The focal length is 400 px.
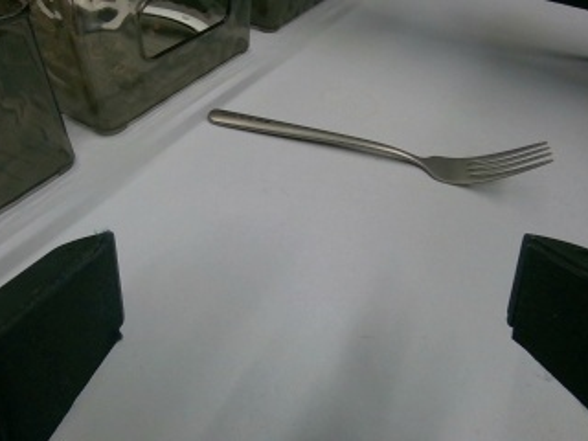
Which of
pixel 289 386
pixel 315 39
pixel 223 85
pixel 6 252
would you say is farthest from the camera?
pixel 315 39

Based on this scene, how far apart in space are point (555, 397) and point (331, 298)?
0.298ft

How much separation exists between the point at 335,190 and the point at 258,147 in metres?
0.053

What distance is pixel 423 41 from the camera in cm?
36.6

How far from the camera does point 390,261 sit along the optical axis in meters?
0.187

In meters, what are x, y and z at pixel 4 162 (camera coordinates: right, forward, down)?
(-0.128, 0.170, -0.026)

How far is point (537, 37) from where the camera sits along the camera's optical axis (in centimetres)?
40.3

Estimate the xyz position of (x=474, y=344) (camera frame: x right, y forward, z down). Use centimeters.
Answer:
(7.3, 16.3, 5.0)

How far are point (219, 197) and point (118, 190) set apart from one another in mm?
50

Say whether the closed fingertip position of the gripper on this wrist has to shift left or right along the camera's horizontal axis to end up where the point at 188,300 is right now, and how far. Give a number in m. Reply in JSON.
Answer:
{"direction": "left", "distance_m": 0.048}

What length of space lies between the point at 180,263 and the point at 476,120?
0.740 ft

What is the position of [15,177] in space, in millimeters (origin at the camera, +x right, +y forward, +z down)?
(-128, 177, -20)

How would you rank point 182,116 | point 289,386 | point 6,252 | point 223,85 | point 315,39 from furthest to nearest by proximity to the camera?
point 315,39
point 223,85
point 182,116
point 6,252
point 289,386

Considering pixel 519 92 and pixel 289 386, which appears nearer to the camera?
pixel 289 386

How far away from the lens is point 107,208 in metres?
0.187

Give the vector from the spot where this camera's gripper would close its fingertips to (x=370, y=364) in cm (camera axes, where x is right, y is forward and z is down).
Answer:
(2.3, 3.8, 4.7)

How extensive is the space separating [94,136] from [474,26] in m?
0.377

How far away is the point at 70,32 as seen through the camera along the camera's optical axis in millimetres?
180

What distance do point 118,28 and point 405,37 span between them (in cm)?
26.3

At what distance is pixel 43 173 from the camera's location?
0.190m

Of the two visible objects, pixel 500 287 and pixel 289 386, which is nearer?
pixel 289 386

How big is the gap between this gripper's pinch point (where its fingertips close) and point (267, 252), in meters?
0.071

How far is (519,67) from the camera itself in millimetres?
348

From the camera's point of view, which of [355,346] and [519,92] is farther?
[519,92]

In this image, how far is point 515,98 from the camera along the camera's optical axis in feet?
1.016

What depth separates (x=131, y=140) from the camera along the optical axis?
223mm

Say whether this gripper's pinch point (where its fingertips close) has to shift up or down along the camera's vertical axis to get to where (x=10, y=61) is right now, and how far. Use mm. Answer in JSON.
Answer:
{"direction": "up", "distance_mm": 71}
